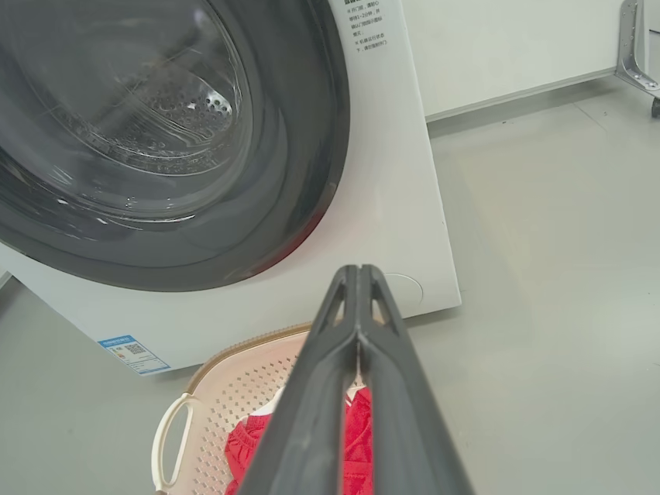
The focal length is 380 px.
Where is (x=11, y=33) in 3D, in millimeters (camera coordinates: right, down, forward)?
(-317, -213, 413)

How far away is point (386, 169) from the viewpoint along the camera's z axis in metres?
0.45

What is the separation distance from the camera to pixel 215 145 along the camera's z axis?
1.537 feet

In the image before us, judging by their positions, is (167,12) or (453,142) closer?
(167,12)

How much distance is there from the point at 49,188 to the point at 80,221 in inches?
1.94

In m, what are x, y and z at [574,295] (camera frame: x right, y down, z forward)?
(0.381, 0.074, 0.555)

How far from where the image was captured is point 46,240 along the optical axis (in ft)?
1.67

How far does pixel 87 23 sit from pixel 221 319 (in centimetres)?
40.1

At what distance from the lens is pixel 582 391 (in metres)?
0.45

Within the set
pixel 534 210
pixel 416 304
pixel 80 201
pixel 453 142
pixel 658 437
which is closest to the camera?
pixel 658 437

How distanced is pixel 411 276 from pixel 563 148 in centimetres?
59.4

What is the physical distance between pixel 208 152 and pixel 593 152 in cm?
80.5

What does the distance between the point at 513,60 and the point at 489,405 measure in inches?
32.73

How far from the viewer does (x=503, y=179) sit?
849mm

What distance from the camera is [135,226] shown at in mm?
505

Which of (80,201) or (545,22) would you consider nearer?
(80,201)

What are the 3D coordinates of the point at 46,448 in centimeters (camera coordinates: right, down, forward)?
(-53.9, 38.5, 75.3)

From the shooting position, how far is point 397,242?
0.51 m

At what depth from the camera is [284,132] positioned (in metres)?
0.40

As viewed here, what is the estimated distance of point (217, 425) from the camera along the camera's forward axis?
53.3 cm

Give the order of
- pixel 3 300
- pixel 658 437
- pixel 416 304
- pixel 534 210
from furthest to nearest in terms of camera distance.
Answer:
pixel 3 300 → pixel 534 210 → pixel 416 304 → pixel 658 437

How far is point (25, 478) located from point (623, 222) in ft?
3.86

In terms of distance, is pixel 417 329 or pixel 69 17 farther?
pixel 417 329
